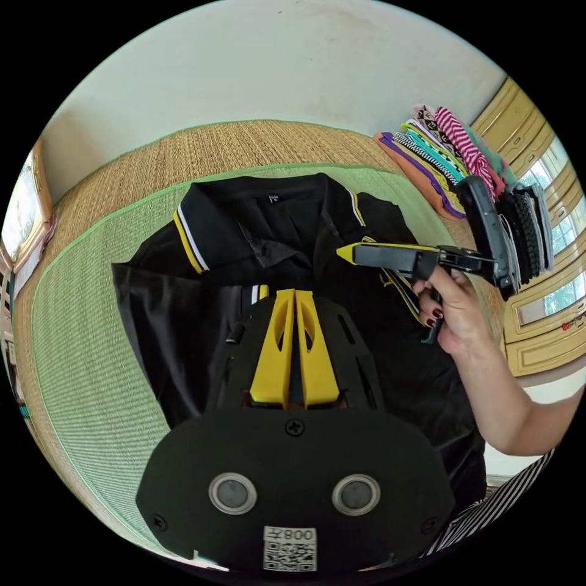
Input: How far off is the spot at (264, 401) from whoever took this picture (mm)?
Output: 61
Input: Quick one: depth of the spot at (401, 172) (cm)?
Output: 38.7
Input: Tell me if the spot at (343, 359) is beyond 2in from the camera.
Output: yes
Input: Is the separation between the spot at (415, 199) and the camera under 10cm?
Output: no
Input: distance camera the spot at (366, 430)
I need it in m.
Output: 0.045
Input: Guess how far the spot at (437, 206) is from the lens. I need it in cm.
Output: 35.1
